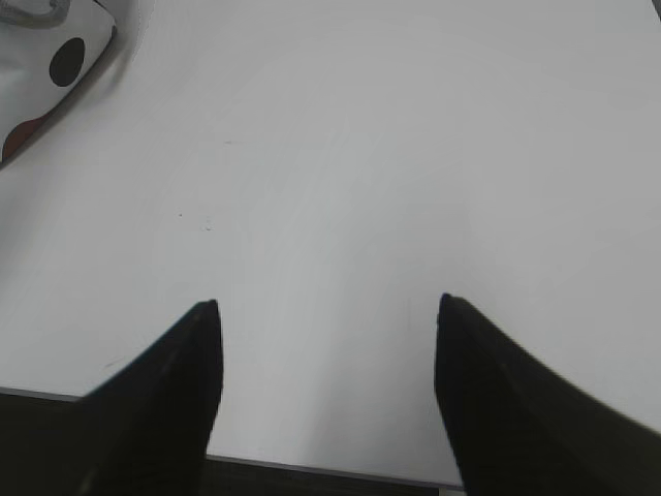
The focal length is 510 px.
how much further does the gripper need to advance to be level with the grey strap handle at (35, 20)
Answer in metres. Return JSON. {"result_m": 0.337}
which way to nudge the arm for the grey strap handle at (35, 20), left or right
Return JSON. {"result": "left"}
